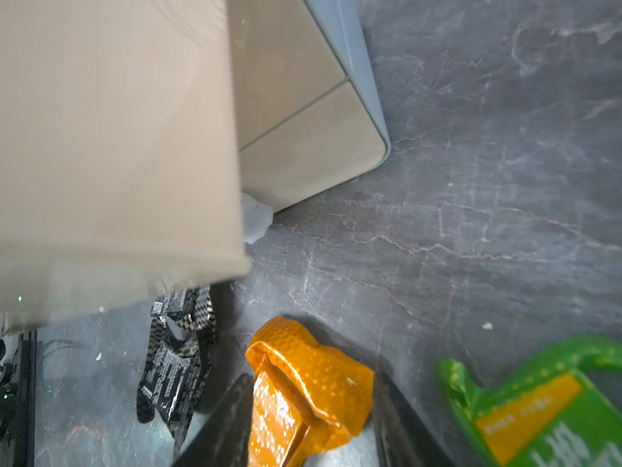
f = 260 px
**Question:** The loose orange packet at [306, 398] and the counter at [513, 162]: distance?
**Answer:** approximately 0.127m

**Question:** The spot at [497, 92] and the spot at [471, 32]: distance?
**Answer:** approximately 0.041m

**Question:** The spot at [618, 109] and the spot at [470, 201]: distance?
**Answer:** approximately 0.055m

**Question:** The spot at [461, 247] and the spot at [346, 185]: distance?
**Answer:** approximately 0.069m

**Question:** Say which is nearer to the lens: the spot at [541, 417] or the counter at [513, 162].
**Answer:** the spot at [541, 417]

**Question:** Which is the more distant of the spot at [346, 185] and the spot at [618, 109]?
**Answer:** the spot at [346, 185]

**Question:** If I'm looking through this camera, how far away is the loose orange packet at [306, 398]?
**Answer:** approximately 0.111m

